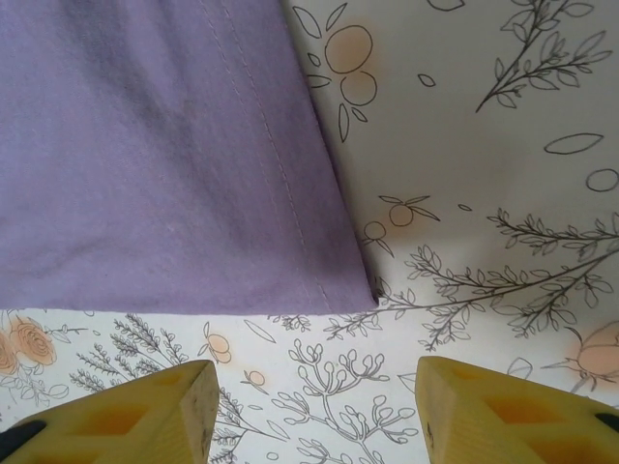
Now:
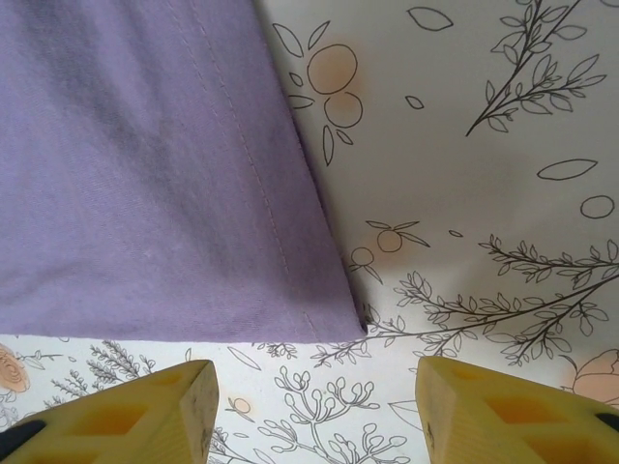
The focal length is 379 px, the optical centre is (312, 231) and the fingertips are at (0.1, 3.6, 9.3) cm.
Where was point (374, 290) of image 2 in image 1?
[386, 263]
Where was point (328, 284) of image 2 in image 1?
[342, 257]
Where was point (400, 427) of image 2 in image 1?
[409, 399]
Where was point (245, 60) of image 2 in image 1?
[266, 41]
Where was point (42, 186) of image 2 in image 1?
[73, 164]
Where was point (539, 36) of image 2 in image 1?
[547, 14]
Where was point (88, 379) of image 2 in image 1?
[111, 352]
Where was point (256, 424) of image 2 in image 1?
[270, 397]
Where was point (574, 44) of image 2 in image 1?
[581, 21]
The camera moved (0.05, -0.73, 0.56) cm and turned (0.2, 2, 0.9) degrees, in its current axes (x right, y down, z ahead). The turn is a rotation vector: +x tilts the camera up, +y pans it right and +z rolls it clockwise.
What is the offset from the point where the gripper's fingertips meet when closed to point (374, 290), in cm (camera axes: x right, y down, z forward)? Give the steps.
Match in image 1: (386, 263)
Lens distortion: small
Without the rotation = (386, 263) rotated by (-0.2, -2, -0.9) degrees = (373, 263)
Shift in y = 263 − 290 = -27 px
Pixels from centre = 263 − 231 = 32 px
Depth = (focal length × move down − pixels from centre × move ahead) ÷ shift = (379 × (-0.73) − 32 × 0.56) ÷ (-27) = (-276.67 − 17.92) ÷ (-27) = -294.59 ÷ (-27) = 10.9 cm
Right of the camera = (x − centre x) × depth ÷ focal length = (374 − 312) × 10.9 ÷ 379 = 1.8 cm
Down from the camera = (y − centre y) × depth ÷ focal length = (290 − 231) × 10.9 ÷ 379 = 1.7 cm
From the fingertips = (right, down, depth) − fingertips = (1.8, 1.7, 10.9) − (0.1, 3.6, 9.3) = (1.7, -1.9, 1.6) cm
Is that point where the fingertips would close? no
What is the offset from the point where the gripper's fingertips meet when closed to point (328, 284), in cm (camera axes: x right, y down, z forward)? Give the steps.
Match in image 1: (342, 257)
Lens distortion: small
Without the rotation = (342, 257) rotated by (-0.2, -2, -0.9) degrees = (329, 258)
Shift in y = 258 − 284 = -26 px
Pixels from centre = 258 − 231 = 27 px
Depth = (focal length × move down − pixels from centre × move ahead) ÷ shift = (379 × (-0.73) − 27 × 0.56) ÷ (-26) = (-276.67 − 15.12) ÷ (-26) = -291.79 ÷ (-26) = 11.2 cm
Right of the camera = (x − centre x) × depth ÷ focal length = (328 − 312) × 11.2 ÷ 379 = 0.5 cm
Down from the camera = (y − centre y) × depth ÷ focal length = (284 − 231) × 11.2 ÷ 379 = 1.6 cm
From the fingertips = (right, down, depth) − fingertips = (0.5, 1.6, 11.2) − (0.1, 3.6, 9.3) = (0.4, -2.0, 1.9) cm
Is that point where the fingertips would close? no
